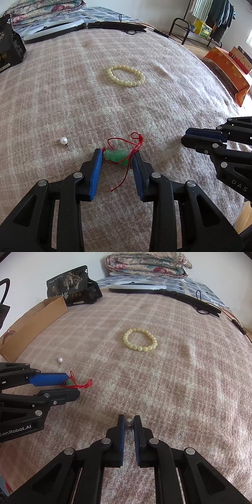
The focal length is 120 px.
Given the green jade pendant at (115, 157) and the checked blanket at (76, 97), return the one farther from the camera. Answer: That would be the checked blanket.
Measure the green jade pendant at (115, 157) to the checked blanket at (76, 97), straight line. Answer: 99 mm
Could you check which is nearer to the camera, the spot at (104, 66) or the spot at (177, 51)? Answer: The spot at (104, 66) is closest.
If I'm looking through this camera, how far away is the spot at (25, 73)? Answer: It's roughly 160 mm from the lens.
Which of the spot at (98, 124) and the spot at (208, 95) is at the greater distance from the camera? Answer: The spot at (208, 95) is further away.
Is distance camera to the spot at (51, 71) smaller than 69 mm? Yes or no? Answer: No
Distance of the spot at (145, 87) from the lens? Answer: It's about 184 mm away.
